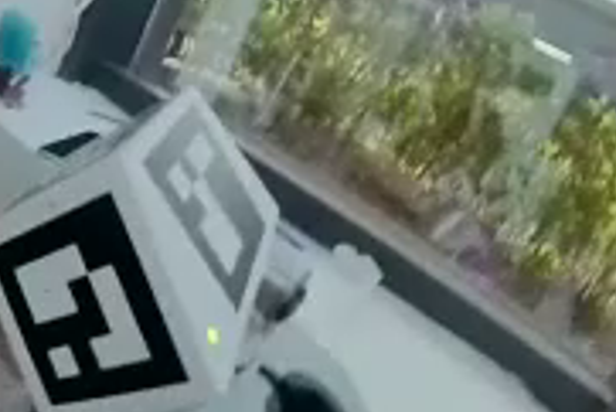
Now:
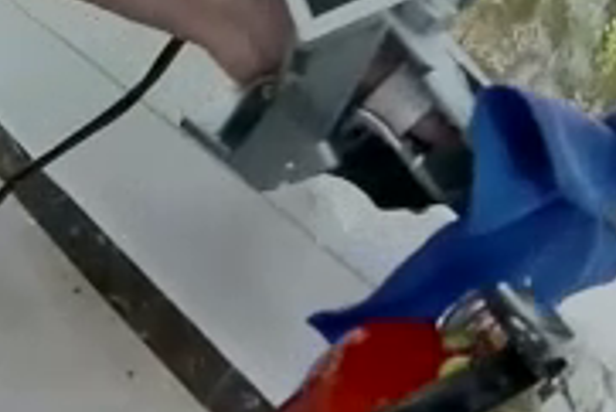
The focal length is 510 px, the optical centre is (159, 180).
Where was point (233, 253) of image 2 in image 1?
out of view
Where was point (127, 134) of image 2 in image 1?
out of view
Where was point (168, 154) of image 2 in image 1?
hidden
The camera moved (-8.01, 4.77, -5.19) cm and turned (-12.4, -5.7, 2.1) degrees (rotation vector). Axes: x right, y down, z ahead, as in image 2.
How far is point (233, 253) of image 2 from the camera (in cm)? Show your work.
In image 1: out of view, so can't triangulate
Estimated depth: about 55.7 cm
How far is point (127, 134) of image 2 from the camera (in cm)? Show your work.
In image 1: out of view, so can't triangulate
Estimated depth: about 63.3 cm
